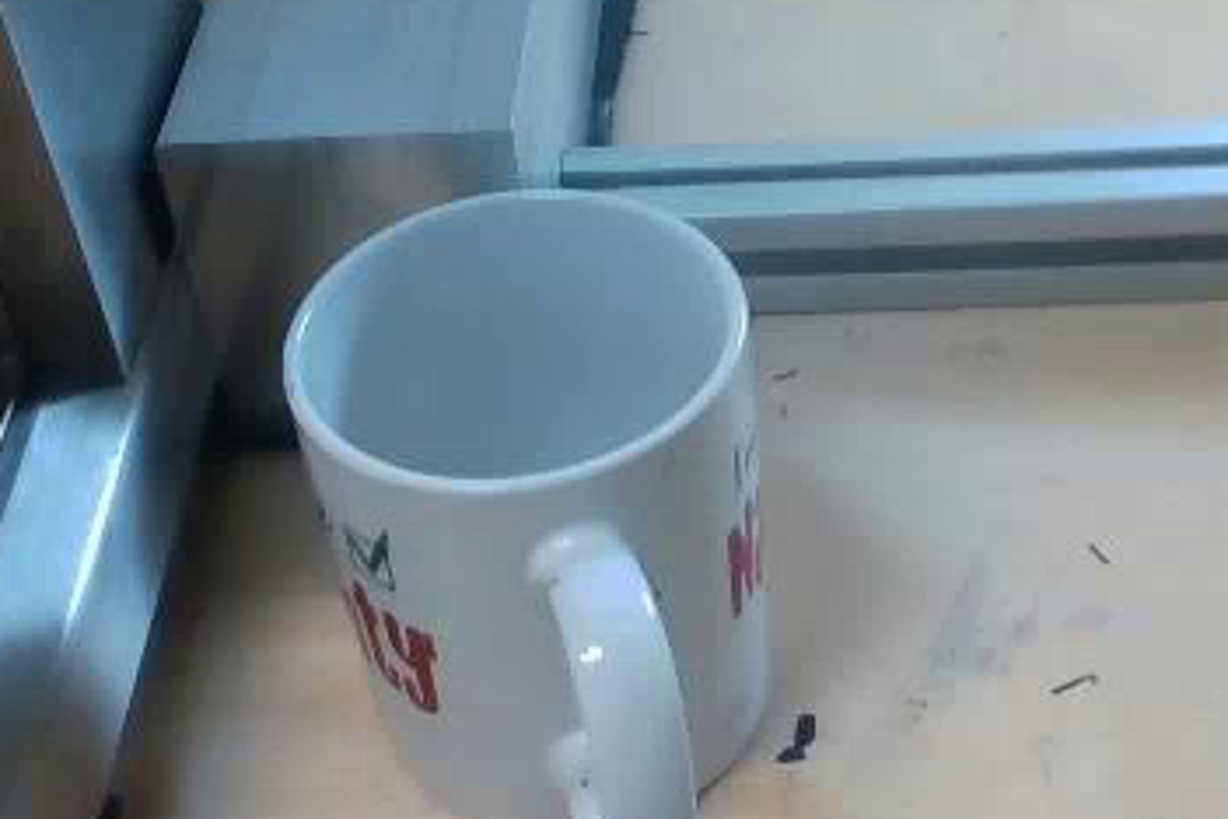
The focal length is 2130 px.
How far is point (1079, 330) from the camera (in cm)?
49.8
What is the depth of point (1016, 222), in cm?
48.6
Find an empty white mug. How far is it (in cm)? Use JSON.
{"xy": [502, 537], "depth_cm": 34.8}
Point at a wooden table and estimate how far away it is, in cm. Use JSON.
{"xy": [1166, 572], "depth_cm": 44.2}
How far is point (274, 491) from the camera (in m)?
0.490
